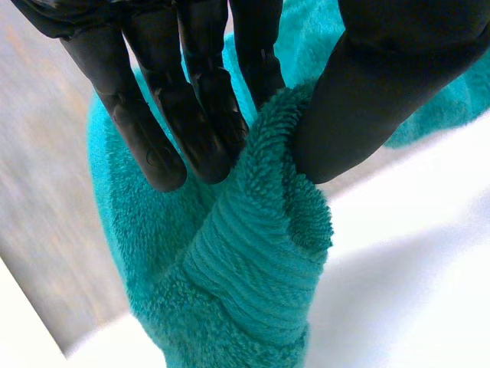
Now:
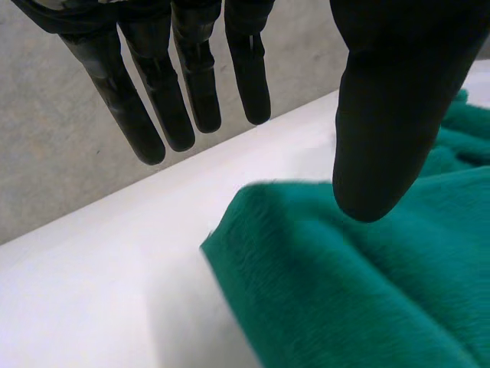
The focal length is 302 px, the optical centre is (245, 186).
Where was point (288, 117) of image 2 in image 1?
[391, 174]
